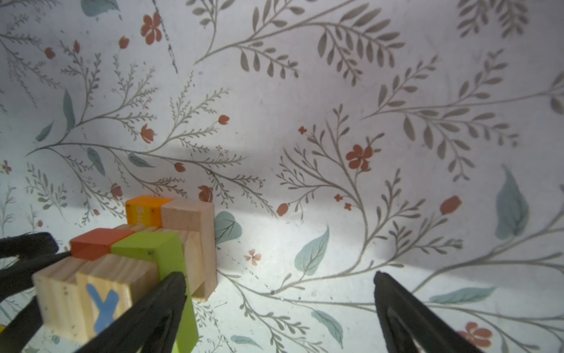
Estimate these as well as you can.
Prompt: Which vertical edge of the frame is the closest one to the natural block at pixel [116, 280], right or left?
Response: left

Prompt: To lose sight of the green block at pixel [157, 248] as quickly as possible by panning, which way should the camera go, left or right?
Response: right

